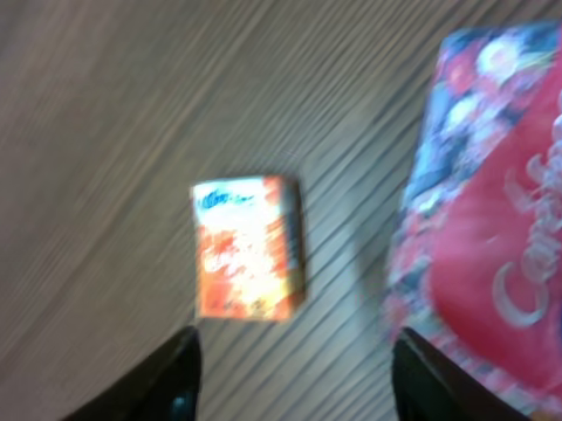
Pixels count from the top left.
1. Tell me the distance between the camera and the spot at pixel column 440, row 276. Measure in cm. Reply in plain English.
The distance between the camera and the spot at pixel column 440, row 276 comes out to 13.0 cm.
2. how far away is the spot at pixel column 530, row 313 from the camera in this shot
Measure in cm. Reply in plain English.
The z-distance from the camera to the spot at pixel column 530, row 313 is 11.6 cm.
3. What is the depth value of the spot at pixel column 63, row 373 (cm)? Reply in plain English.
The spot at pixel column 63, row 373 lies at roughly 28.6 cm from the camera.
4. For the spot at pixel column 198, row 311 and the spot at pixel column 335, row 107, how much farther from the camera is the first (cm)? Reply in plain English.
The distance from the camera to the spot at pixel column 198, row 311 minus the distance to the spot at pixel column 335, row 107 comes out to 3.5 cm.
5. How much distance separates the camera from the spot at pixel column 377, row 239 (cm)? Reply in plain English.
The distance between the camera and the spot at pixel column 377, row 239 comes out to 20.0 cm.
6. Is the spot at pixel column 297, row 313 in excess of 30 cm from the lens? Reply YES or NO.
NO
7. Can you estimate how far the spot at pixel column 335, row 107 is from the spot at pixel column 377, row 239 (cm)? Reply in plain English.
The real-world distance between the spot at pixel column 377, row 239 and the spot at pixel column 335, row 107 is approximately 7.5 cm.
8. Any idea how far the spot at pixel column 530, row 313 is from the spot at pixel column 198, row 311 (cm)? Reply in plain English.
Taking depth into account, the spot at pixel column 530, row 313 and the spot at pixel column 198, row 311 are 18.4 cm apart.
